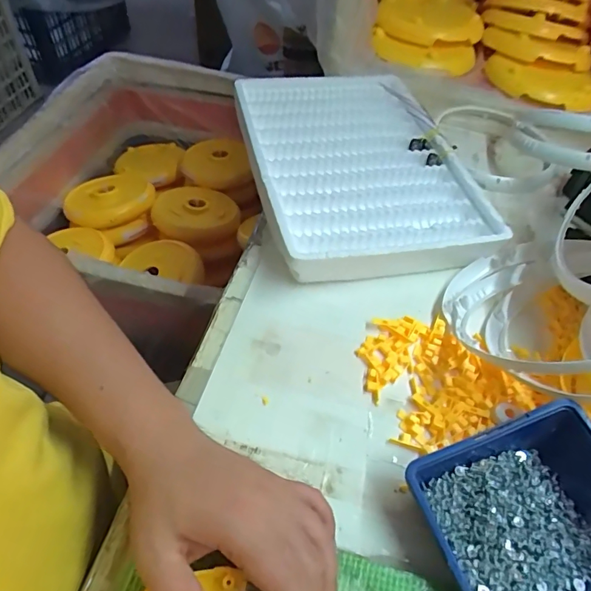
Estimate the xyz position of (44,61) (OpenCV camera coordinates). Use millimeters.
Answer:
(-1166, -1087, 2069)

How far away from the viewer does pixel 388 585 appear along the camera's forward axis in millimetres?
292

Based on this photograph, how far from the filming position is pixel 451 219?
0.494m

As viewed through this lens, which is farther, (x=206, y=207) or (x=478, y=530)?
(x=206, y=207)

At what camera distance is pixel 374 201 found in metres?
0.497

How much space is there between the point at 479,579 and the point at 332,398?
0.162m

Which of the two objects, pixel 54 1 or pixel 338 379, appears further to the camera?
pixel 54 1

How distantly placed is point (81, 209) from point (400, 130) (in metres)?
0.676

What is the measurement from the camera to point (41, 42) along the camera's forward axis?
2.021m

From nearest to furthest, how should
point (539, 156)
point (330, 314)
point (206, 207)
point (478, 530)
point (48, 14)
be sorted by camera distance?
point (478, 530) < point (330, 314) < point (539, 156) < point (206, 207) < point (48, 14)

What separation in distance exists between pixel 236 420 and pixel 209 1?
1830 millimetres

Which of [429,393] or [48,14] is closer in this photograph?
[429,393]

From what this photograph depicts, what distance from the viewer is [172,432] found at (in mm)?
303

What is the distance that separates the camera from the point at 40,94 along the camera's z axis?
209.5 cm

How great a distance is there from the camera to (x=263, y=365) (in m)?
0.396

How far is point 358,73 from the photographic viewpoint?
0.671 meters

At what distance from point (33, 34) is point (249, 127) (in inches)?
80.78

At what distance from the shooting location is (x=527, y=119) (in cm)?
61.7

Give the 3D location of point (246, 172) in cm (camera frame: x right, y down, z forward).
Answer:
(-11.6, -29.2, 105.3)

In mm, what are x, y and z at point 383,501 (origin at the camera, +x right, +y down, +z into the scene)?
(67, 156, 337)

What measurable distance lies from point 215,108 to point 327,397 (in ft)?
3.033

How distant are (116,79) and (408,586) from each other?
3.779 feet

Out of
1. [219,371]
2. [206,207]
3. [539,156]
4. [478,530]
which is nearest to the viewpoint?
[478,530]
